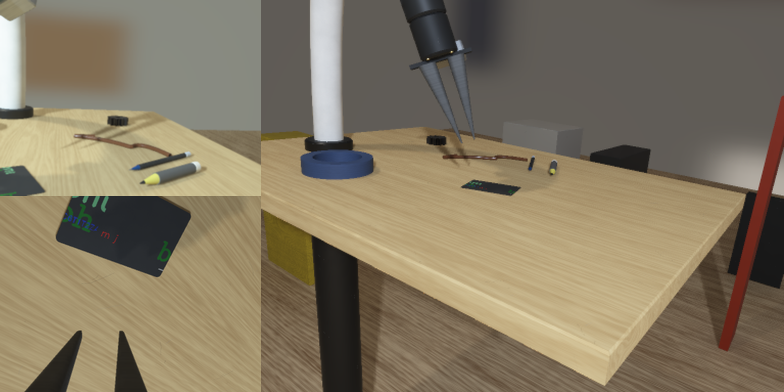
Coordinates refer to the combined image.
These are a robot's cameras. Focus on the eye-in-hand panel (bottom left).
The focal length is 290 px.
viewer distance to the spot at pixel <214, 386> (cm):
32.3
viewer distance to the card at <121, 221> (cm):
19.8
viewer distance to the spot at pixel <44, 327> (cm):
21.5
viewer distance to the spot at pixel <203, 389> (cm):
31.8
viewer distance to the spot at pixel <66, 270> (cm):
20.1
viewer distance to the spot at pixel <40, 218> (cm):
17.9
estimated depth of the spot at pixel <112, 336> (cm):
24.1
